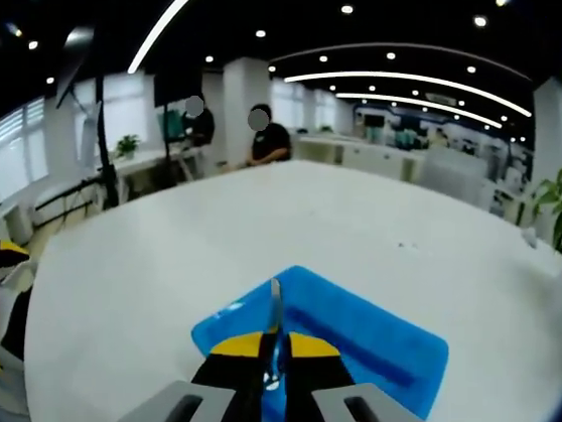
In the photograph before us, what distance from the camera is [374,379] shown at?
5.18 inches

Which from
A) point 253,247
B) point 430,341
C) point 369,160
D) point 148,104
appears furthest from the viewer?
point 148,104

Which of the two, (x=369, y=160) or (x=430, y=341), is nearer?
(x=430, y=341)

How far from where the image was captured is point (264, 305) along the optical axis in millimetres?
186

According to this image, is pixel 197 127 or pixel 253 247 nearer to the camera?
pixel 253 247

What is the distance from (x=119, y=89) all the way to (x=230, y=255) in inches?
173.10

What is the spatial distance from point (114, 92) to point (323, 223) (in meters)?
4.43

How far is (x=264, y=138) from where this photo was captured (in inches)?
82.01

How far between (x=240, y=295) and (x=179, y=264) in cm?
12.0

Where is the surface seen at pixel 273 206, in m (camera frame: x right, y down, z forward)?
(-0.018, -0.009, 0.504)

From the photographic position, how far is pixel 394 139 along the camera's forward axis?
4203mm

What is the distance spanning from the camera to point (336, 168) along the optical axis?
95.7cm

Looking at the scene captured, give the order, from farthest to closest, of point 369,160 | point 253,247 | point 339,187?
point 369,160
point 339,187
point 253,247

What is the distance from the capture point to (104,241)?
1.136 ft

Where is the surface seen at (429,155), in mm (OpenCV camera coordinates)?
(953, -376, 1098)

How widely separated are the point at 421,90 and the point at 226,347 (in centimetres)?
556.7

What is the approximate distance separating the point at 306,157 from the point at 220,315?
10.889 feet

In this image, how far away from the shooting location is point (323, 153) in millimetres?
3440

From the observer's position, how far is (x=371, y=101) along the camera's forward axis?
4459 millimetres

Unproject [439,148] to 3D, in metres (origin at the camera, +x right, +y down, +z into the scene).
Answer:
(1.019, -0.425, 1.052)

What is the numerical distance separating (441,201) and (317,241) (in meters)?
0.56

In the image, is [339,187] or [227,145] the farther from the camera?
[227,145]

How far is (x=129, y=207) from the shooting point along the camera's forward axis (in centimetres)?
52.4
